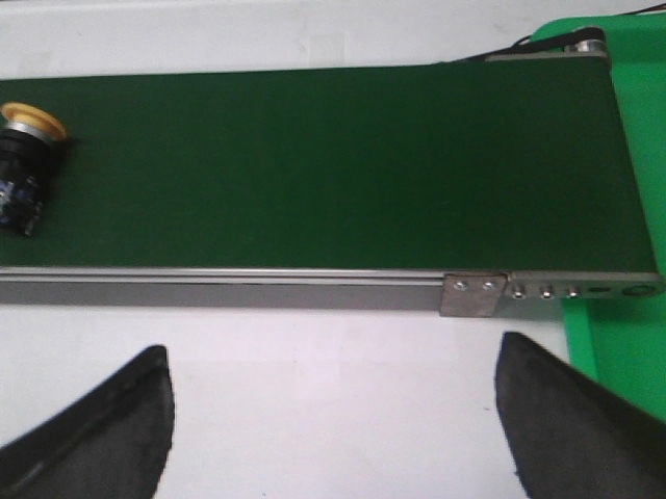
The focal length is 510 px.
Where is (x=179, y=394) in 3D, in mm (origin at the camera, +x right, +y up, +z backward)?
(-104, -103, -338)

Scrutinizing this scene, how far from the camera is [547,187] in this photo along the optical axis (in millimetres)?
293

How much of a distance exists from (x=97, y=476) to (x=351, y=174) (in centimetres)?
25.0

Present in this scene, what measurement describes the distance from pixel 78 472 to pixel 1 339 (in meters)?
0.358

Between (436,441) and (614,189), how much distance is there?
0.178 metres

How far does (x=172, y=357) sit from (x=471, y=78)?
0.273m

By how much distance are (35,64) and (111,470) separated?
0.513 metres

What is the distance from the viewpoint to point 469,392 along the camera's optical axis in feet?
1.036

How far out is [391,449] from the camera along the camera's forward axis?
0.306 metres

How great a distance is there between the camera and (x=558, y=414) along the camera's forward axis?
0.290 ft

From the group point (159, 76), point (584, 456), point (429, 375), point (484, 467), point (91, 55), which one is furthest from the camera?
point (91, 55)

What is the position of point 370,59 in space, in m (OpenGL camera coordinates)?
(0.030, 0.156, -0.445)

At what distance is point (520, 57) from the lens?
336mm

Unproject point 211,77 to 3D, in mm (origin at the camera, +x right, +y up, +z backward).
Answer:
(-88, 113, -359)

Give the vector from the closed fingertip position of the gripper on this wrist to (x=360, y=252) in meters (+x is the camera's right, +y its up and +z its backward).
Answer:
(0.013, 0.024, -0.173)

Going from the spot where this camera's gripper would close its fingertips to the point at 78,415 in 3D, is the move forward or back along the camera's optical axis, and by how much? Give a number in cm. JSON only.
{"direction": "back", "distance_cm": 3.4}

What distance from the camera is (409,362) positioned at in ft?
1.076

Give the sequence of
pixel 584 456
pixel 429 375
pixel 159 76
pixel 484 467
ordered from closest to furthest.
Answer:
pixel 584 456 < pixel 484 467 < pixel 429 375 < pixel 159 76

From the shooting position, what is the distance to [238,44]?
47.1 centimetres

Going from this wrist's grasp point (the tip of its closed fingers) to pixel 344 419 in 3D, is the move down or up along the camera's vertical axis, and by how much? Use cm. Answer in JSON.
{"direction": "down", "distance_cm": 8.0}

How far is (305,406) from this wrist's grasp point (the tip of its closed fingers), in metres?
0.220

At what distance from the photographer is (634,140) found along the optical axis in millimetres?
375

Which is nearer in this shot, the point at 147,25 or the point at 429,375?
the point at 429,375

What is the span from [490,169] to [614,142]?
0.240 ft

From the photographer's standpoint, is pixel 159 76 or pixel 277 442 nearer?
pixel 277 442

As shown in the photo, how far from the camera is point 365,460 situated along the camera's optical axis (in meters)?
0.305
